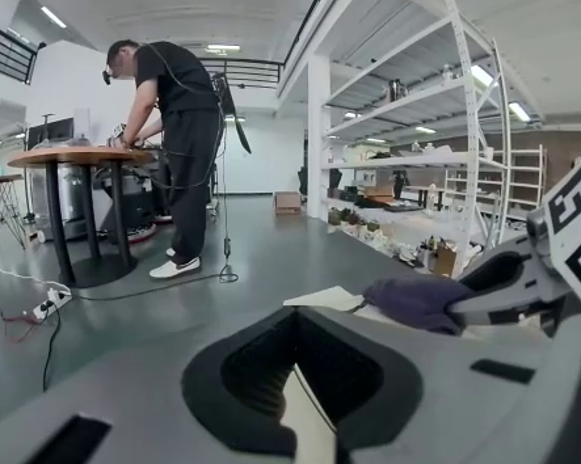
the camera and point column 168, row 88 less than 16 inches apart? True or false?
False
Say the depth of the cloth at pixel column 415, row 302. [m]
Approximately 0.19 meters.
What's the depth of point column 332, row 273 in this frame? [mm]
It's 1228 millimeters away.
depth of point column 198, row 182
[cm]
That's 101 centimeters.
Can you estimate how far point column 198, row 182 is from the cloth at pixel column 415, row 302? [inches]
Somewhere around 43 inches.
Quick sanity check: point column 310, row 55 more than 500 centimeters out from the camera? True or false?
False
